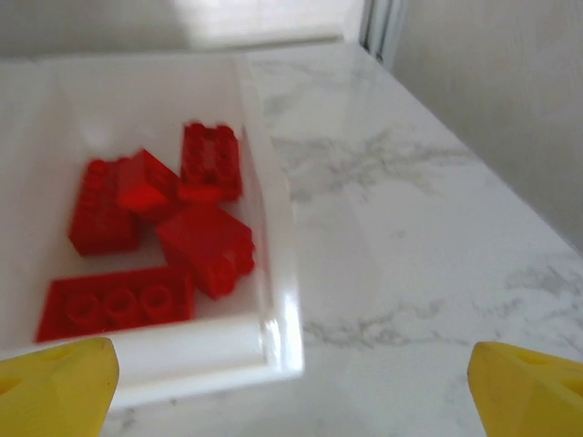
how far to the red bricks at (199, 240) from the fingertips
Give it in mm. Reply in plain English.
The separation between the fingertips and the red bricks at (199, 240) measures 101 mm.
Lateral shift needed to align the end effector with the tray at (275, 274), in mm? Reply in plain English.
Measured left/right from the fingertips, the tray at (275, 274) sits 7 mm left.
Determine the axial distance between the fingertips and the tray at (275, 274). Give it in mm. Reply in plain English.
Measured along the approach axis, the fingertips are short of the tray at (275, 274) by 43 mm.
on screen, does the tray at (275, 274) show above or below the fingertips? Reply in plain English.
In the picture, the tray at (275, 274) is above the fingertips.
